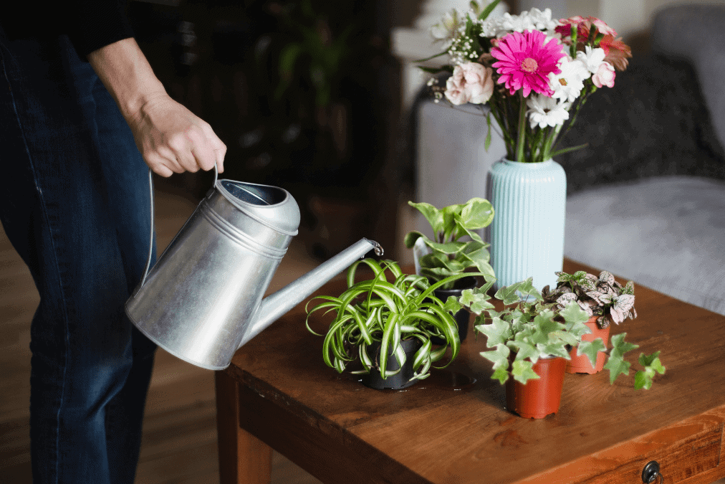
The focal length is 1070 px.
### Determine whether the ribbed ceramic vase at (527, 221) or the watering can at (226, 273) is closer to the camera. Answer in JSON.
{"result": "watering can"}

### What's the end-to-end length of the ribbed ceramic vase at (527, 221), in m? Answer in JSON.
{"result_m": 0.19}

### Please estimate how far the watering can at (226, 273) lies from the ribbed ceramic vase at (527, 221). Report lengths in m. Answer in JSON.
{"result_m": 0.55}

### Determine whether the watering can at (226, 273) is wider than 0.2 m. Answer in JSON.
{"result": false}

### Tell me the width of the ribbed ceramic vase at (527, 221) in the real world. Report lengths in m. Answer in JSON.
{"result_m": 0.11}

